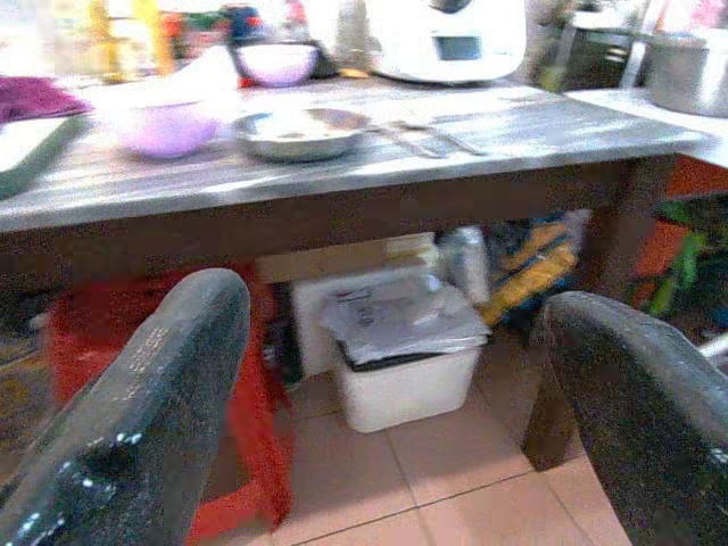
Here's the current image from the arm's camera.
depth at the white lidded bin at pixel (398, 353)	92.0 centimeters
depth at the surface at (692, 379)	6.6 centimeters
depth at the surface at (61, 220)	39.1 centimeters
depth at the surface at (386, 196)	48.7 centimeters
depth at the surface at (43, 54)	75.9 centimeters
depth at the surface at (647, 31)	87.1 centimeters
